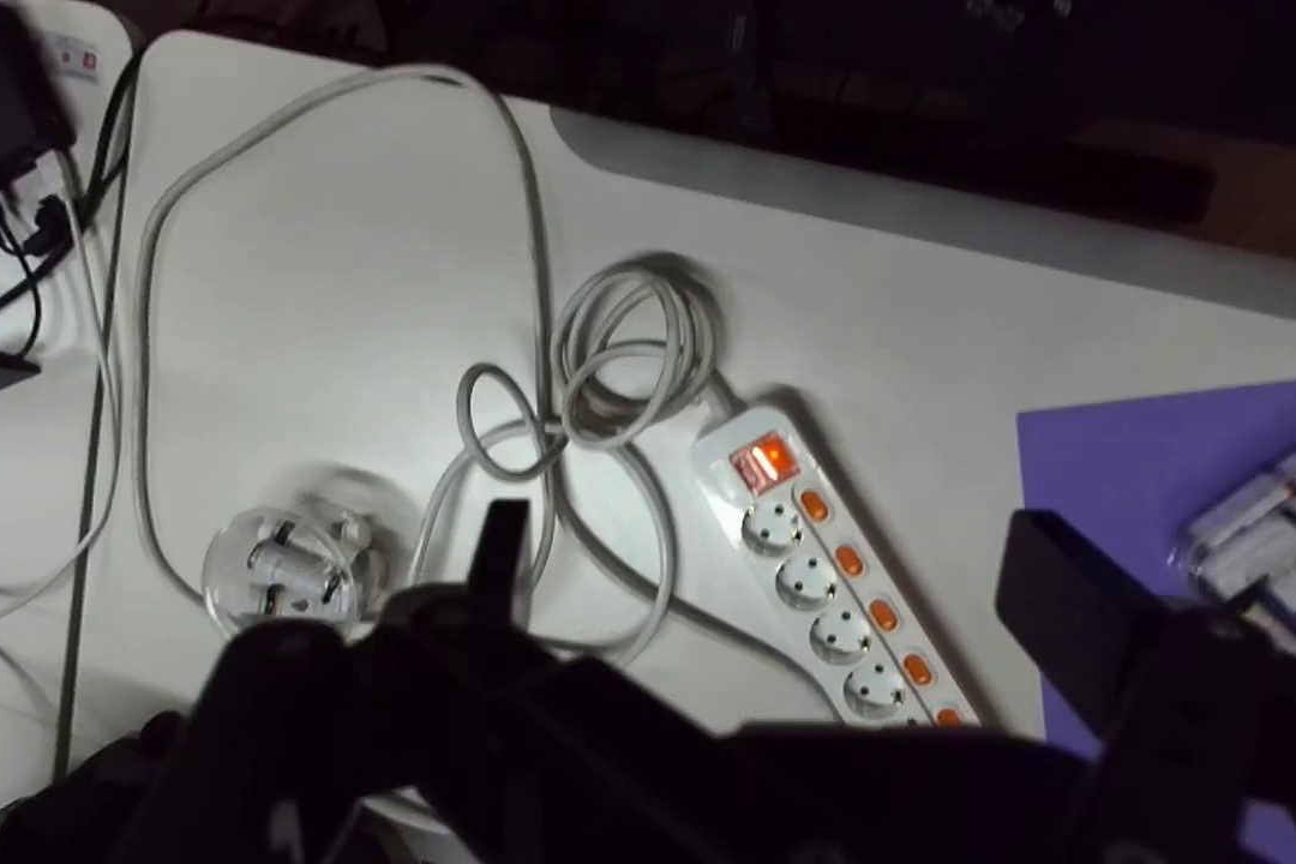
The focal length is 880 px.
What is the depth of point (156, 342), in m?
0.685
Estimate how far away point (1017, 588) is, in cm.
15.6
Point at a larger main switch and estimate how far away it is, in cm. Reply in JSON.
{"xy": [763, 462], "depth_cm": 56.1}
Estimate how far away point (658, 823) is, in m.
0.077
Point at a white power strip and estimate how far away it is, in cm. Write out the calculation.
Location: (851, 589)
Opposite edges: (774, 620), (878, 553)
Size in the image = √((878 - 774)² + (620 - 553)²) = 124 px
Real size ≈ 8.0 cm
Distance from the camera = focal length × real size / size in the image = 880 × 8.0 / 124 = 56.8 cm
